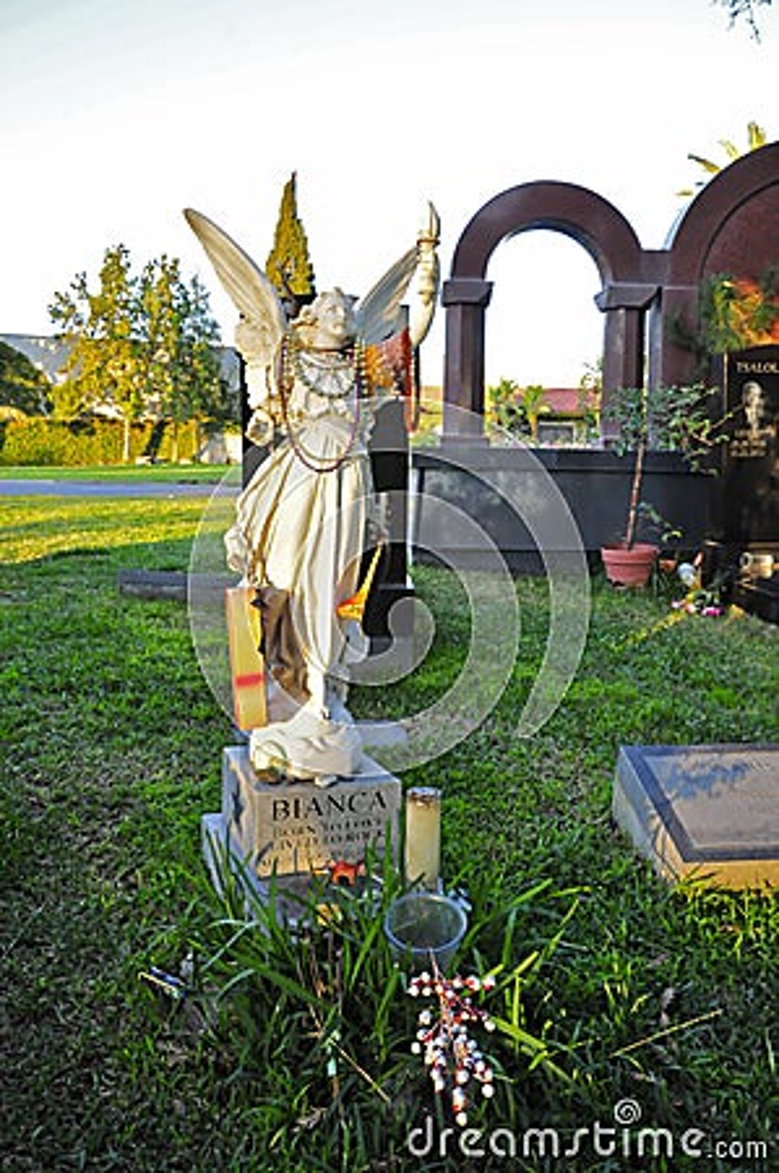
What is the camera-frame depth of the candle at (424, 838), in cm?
285.2
